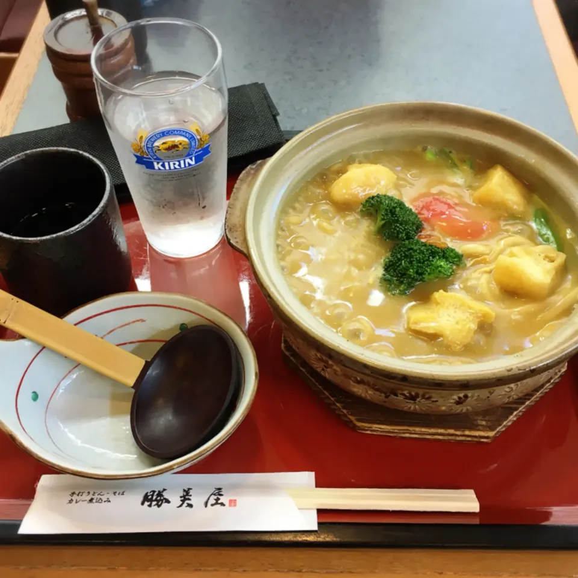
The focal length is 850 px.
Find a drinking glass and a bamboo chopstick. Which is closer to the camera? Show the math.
Drinking glass: at (167, 128), depth ~ 48.5 cm
Bamboo chopstick: at (386, 498), depth ~ 43.2 cm
Depths: 43.2 < 48.5
Closer: bamboo chopstick
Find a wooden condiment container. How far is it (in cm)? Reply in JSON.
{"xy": [77, 54], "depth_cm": 57.3}
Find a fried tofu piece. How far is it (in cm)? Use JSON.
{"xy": [448, 318], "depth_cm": 44.1}
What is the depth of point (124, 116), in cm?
49.7
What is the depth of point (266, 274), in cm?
43.9
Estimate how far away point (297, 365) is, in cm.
48.5
